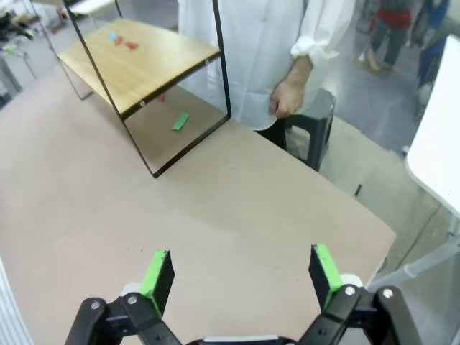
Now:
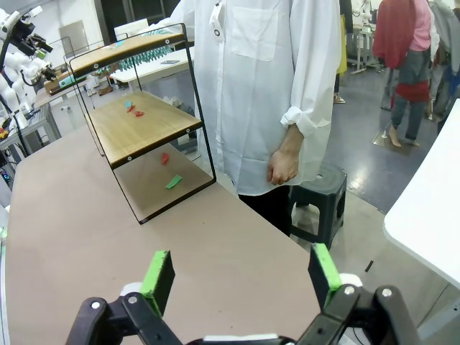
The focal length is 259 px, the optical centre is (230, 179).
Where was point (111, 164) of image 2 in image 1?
[120, 115]
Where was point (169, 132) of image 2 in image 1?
[186, 65]
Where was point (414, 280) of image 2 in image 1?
[401, 204]
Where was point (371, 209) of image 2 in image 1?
[354, 132]
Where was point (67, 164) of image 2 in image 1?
[42, 117]
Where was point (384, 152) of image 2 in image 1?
[362, 74]
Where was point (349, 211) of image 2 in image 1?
[333, 133]
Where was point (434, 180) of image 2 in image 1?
[444, 120]
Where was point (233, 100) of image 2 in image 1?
[237, 24]
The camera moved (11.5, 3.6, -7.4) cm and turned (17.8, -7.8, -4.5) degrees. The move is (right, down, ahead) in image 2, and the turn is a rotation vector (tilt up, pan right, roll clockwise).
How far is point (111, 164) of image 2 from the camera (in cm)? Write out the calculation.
In image 1: (120, 115)
Lens distortion: too large to triangulate
Depth ~ 43.7 cm
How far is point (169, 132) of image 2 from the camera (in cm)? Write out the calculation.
In image 1: (186, 65)
Lens distortion: too large to triangulate
Depth ~ 49.6 cm
